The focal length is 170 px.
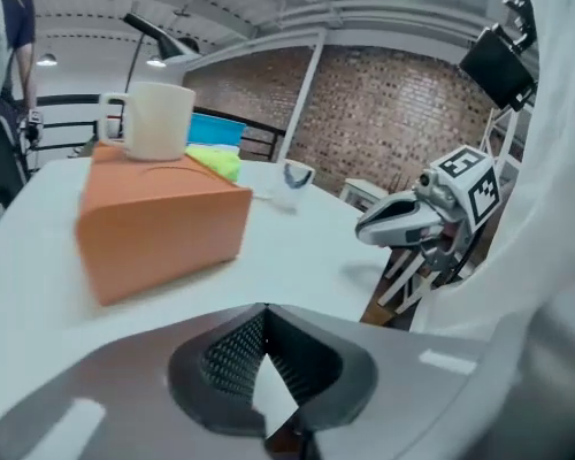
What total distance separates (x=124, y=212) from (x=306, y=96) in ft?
8.872

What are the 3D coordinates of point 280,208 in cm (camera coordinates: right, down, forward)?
(-1.5, -4.3, 35.1)

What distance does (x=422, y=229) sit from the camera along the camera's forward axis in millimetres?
188

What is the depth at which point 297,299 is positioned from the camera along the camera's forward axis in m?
0.171

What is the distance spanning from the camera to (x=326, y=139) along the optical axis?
2.124 meters

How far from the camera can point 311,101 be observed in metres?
2.101

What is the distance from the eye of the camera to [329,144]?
6.932 feet

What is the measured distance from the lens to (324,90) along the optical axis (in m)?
1.945

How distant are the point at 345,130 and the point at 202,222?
2.339 metres

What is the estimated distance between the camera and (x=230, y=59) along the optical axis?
2789 millimetres

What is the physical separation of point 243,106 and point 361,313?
12.388 ft

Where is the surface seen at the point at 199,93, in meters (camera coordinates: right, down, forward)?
(-2.370, -3.836, 3.662)

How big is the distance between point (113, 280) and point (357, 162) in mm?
2283

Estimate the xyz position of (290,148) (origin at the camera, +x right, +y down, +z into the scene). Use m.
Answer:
(0.062, -1.220, 2.467)

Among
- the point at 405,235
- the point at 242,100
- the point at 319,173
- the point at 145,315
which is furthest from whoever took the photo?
the point at 242,100

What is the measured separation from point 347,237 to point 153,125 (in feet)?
1.213

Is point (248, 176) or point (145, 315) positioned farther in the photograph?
point (248, 176)

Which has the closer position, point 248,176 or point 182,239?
point 182,239

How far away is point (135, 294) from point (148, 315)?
0.079ft

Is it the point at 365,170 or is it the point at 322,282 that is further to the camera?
the point at 365,170

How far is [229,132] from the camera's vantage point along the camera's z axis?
2.696ft

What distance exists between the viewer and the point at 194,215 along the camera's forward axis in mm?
123

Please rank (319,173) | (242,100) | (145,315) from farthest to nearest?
(242,100) → (319,173) → (145,315)
